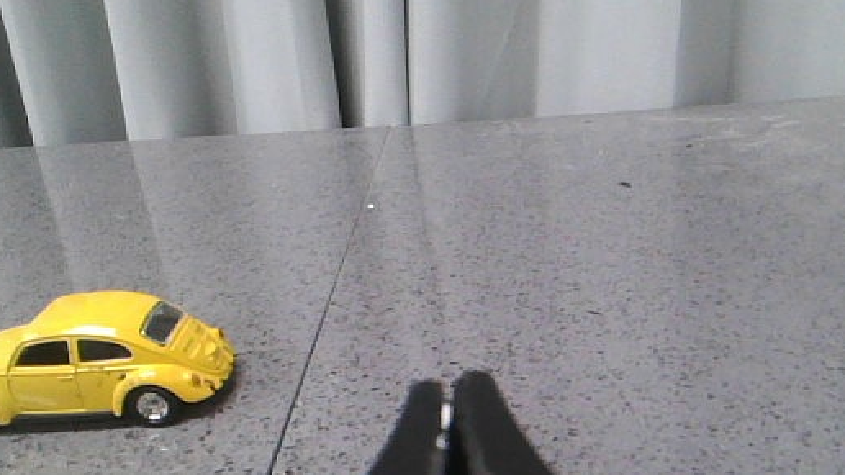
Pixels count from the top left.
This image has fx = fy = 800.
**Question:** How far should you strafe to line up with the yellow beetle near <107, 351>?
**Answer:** Left: 12.6 cm

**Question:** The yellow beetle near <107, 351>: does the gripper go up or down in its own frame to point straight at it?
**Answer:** Down

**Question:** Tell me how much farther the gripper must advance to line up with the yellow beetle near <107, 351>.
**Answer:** 15.8 cm

